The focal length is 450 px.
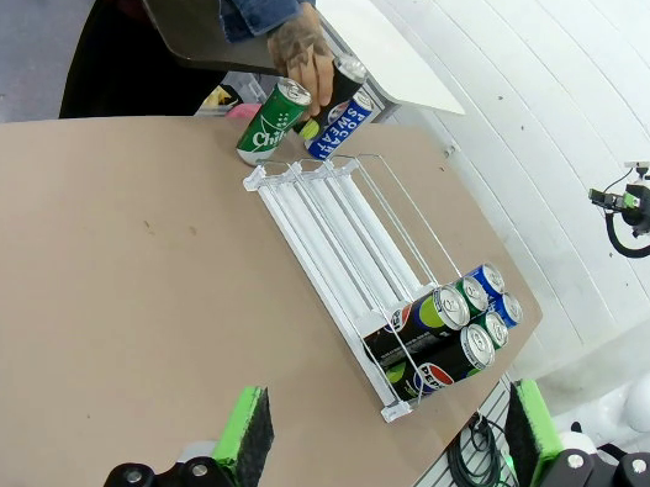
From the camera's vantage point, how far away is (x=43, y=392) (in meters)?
0.318

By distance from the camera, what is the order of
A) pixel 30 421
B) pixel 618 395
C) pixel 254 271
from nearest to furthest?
pixel 30 421 < pixel 254 271 < pixel 618 395

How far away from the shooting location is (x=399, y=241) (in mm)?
780

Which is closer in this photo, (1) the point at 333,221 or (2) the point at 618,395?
(1) the point at 333,221

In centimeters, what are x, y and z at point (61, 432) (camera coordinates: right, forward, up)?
(-22.4, 31.0, -15.9)

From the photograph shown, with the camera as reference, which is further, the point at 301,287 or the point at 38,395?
the point at 301,287

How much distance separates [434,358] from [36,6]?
2391 millimetres

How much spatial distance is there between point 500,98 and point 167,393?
1862mm

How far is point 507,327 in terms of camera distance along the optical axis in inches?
23.35

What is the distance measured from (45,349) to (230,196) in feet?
1.037

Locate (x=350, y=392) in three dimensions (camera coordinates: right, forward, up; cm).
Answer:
(3.2, 53.1, -18.4)

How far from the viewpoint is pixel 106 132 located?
1.667ft

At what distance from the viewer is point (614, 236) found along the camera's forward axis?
0.818 metres

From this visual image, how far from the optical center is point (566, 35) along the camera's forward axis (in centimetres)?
154.0

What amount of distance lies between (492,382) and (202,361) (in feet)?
1.761

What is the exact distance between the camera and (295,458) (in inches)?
17.19

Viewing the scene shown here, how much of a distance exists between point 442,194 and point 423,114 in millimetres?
1219

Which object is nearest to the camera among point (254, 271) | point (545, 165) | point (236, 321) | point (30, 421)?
point (30, 421)

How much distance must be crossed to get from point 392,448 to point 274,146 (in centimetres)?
44.0

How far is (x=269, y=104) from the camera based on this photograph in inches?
22.56

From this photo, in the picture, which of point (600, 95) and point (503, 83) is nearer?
point (600, 95)

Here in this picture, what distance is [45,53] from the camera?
1.604m

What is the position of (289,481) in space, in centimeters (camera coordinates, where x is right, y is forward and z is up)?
(-3.7, 41.6, -24.5)
